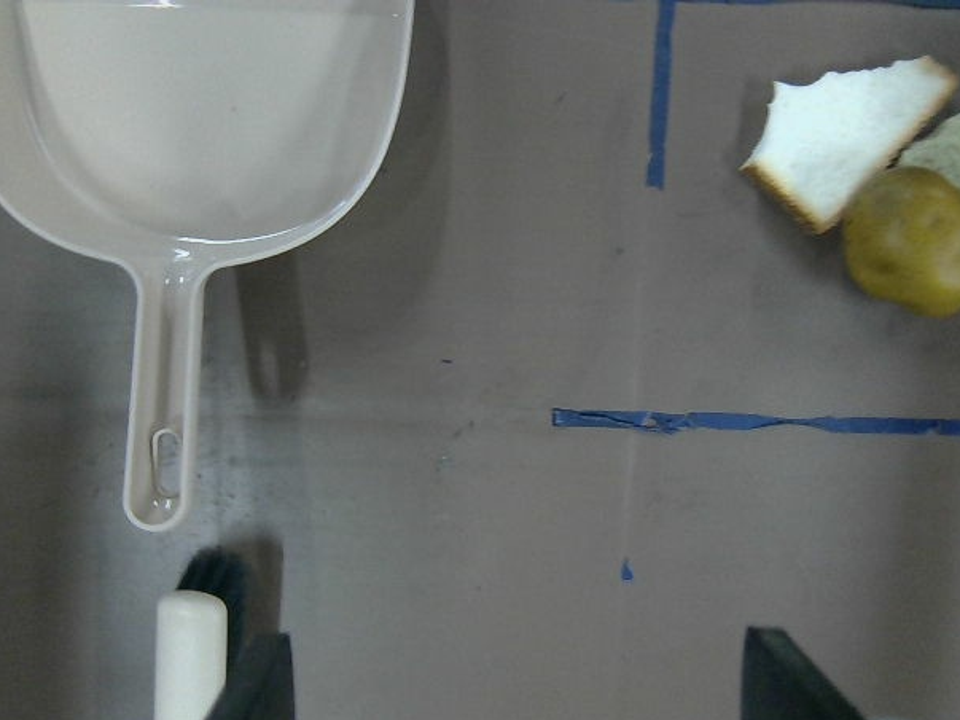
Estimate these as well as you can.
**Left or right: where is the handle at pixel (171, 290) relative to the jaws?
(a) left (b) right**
(a) left

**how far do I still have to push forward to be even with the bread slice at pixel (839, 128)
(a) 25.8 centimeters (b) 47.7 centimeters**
(a) 25.8 centimeters

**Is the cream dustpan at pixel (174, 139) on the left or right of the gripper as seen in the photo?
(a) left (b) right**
(a) left

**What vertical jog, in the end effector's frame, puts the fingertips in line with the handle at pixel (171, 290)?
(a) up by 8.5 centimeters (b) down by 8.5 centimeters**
(a) up by 8.5 centimeters

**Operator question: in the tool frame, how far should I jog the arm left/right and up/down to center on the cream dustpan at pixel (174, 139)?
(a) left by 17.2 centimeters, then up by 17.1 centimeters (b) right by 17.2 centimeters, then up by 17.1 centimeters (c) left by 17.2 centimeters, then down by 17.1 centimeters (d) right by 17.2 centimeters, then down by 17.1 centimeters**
(a) left by 17.2 centimeters, then up by 17.1 centimeters

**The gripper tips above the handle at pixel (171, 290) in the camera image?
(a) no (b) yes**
(a) no

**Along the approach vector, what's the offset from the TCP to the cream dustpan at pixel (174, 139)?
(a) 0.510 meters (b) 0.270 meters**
(b) 0.270 meters

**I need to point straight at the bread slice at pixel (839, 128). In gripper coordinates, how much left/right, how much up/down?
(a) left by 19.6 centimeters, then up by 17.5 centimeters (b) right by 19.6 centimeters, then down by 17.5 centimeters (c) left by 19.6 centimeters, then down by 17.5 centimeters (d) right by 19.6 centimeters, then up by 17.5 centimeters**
(d) right by 19.6 centimeters, then up by 17.5 centimeters

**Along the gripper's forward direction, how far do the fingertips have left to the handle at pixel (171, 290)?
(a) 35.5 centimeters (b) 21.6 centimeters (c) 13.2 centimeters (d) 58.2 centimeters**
(b) 21.6 centimeters

